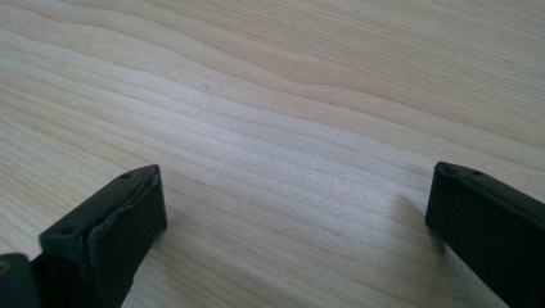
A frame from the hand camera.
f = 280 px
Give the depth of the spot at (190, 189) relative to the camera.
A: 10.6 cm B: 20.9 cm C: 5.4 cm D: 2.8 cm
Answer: A
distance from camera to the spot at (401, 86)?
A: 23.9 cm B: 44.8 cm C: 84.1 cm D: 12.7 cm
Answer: D
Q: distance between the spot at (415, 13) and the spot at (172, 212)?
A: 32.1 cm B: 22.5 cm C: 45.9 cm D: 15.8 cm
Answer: D
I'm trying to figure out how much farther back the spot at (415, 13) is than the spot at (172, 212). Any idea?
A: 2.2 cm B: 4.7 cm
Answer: B
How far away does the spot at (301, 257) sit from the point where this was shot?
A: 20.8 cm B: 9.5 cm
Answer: B
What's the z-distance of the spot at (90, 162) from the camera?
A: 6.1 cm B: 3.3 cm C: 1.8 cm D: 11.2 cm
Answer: D
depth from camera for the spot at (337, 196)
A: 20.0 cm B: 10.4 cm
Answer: B
